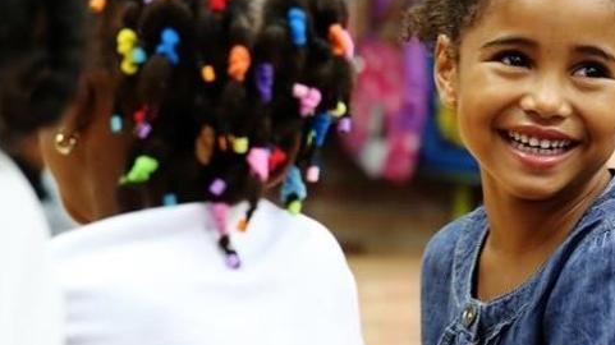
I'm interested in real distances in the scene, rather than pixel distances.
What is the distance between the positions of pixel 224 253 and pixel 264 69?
0.14 meters

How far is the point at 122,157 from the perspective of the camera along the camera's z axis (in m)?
1.45

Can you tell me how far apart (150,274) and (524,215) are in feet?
1.63

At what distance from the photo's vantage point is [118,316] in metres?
1.29

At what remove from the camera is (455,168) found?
482 cm

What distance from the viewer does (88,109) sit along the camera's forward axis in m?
1.48

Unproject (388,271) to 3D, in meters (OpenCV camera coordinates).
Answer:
(0.20, 0.24, 4.78)

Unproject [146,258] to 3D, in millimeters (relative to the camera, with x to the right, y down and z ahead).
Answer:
(-109, 59, 1322)

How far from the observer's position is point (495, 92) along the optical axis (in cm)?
171

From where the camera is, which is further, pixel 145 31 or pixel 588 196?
pixel 588 196

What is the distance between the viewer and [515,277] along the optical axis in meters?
1.67

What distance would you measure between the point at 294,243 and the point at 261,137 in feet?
0.27

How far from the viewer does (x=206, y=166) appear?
4.60 feet

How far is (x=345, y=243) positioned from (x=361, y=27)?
59cm

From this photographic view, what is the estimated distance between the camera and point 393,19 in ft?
15.9

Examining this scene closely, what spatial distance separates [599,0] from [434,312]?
0.33 m

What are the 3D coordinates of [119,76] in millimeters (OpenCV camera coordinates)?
(-139, -71, 1445)

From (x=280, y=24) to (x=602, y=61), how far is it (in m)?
0.38

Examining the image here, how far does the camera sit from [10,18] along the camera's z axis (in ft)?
3.55

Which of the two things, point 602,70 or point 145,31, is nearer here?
point 145,31
